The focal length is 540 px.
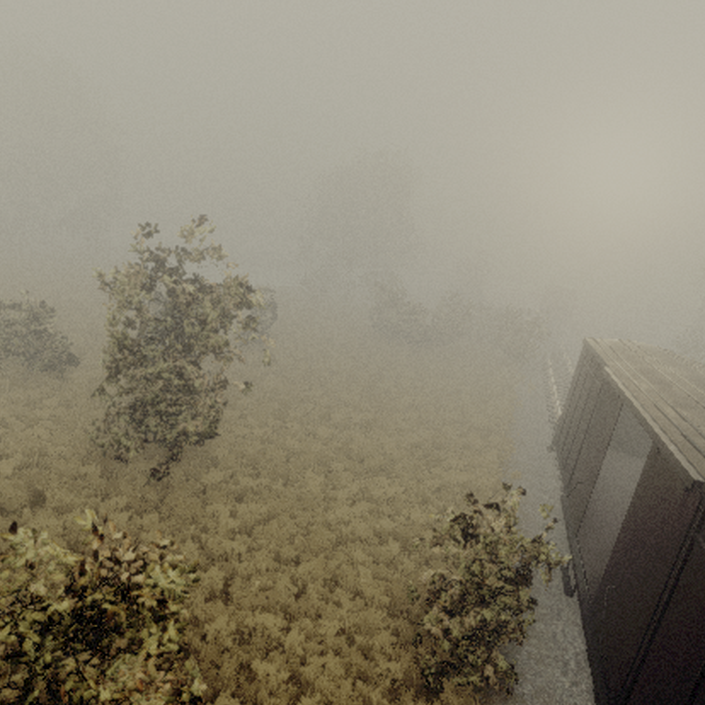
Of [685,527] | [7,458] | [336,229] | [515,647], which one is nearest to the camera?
[685,527]

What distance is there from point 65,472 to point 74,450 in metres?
1.01

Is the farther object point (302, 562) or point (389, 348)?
point (389, 348)

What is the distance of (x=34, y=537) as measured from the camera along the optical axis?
6.09 m

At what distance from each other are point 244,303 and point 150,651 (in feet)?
29.7

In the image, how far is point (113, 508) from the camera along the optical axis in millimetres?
12352

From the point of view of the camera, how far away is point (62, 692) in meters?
6.11

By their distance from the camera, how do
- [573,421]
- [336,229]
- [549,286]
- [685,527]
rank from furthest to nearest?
[549,286], [336,229], [573,421], [685,527]

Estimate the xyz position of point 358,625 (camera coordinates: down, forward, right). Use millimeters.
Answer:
(5398, 10442, 101)

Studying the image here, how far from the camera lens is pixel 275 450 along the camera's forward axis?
54.7ft

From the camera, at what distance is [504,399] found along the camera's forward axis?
92.9 feet

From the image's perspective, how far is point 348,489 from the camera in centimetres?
1569

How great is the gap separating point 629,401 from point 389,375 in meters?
20.0

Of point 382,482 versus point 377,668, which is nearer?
point 377,668

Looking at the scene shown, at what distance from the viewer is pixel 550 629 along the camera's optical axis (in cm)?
1112

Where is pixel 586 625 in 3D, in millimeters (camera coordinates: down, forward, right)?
(4624, 9177, 3919)

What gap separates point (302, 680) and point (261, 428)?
10723 millimetres

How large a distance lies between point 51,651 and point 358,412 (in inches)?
712

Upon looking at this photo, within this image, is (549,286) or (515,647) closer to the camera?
(515,647)
